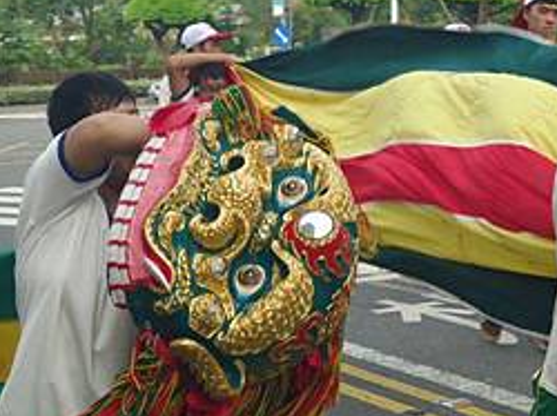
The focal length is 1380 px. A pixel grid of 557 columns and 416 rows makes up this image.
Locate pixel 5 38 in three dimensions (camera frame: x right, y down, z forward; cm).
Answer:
(-1078, -672, 5535)

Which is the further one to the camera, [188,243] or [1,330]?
[1,330]

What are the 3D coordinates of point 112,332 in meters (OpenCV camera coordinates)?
(-0.37, 0.28, 3.15)

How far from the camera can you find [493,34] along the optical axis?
5.51 m

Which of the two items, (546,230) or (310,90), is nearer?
(546,230)

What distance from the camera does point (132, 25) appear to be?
56.5m

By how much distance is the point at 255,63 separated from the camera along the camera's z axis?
6.52 metres

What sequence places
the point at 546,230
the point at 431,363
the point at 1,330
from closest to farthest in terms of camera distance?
the point at 1,330, the point at 546,230, the point at 431,363

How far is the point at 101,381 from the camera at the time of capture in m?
3.17

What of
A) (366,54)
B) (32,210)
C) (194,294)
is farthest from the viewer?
(366,54)

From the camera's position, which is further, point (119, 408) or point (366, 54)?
point (366, 54)

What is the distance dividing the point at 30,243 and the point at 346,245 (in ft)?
3.11

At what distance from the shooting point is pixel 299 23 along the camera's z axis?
2418 inches

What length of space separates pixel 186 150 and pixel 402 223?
9.47 feet

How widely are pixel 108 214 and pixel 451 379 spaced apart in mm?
3991

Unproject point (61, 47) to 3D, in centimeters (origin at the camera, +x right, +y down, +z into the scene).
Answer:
(-905, -671, 5824)

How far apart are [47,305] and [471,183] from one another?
2488 millimetres

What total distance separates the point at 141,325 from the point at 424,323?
223 inches

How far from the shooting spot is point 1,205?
16.0m

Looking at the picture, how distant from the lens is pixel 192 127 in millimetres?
2889

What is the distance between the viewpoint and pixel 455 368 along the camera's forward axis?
720cm

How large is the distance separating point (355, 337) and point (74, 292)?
503 cm

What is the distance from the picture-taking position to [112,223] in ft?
9.69
